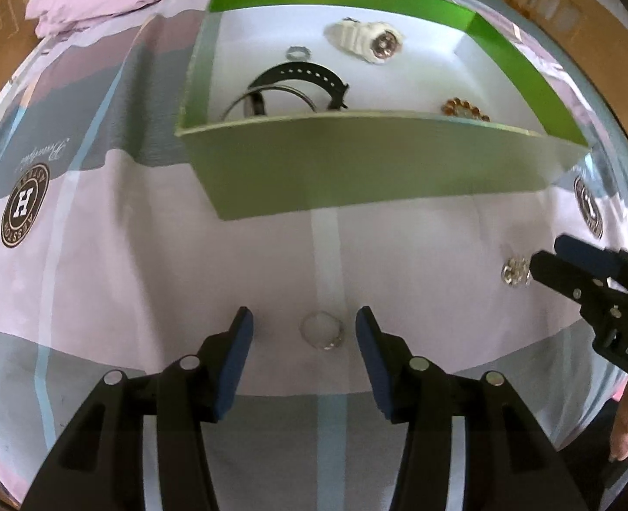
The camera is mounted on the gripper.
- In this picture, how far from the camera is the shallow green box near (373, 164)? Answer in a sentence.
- In camera coordinates, the shallow green box near (373, 164) has a depth of 109 mm.
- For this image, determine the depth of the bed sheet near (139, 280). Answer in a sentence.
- Along the camera's viewing axis, the bed sheet near (139, 280) is 108 mm out.
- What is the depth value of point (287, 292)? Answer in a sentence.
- From the lens, point (287, 292) is about 130 mm away.
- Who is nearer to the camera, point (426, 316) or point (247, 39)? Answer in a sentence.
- Out of point (426, 316) and point (247, 39), closest to the camera is point (426, 316).
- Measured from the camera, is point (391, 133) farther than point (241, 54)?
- No
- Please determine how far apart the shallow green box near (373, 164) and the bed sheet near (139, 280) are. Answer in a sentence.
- In the real scene, the shallow green box near (373, 164) and the bed sheet near (139, 280) are separated by 121 mm, point to point.
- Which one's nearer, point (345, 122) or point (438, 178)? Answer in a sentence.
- Between point (438, 178) and point (345, 122), the nearer to the camera turns out to be point (345, 122).
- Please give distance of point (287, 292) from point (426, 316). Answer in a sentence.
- Point (287, 292) and point (426, 316) are 75 mm apart.
